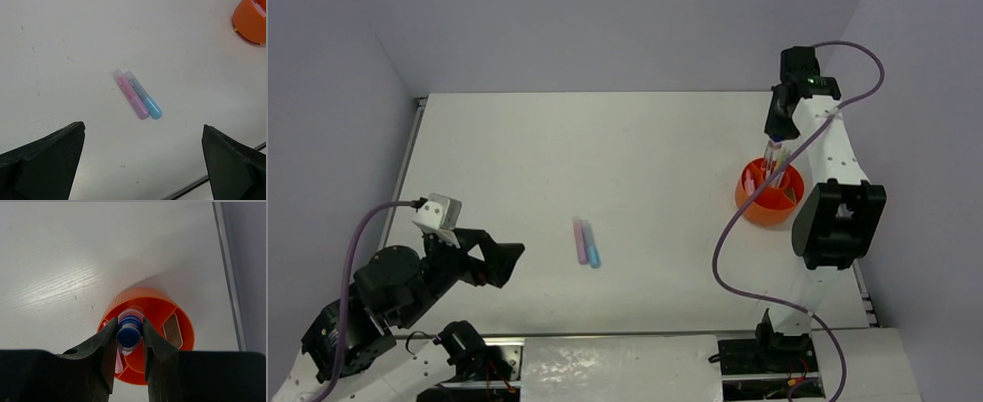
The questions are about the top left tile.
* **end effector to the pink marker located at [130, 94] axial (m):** 0.217
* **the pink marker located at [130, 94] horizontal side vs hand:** left
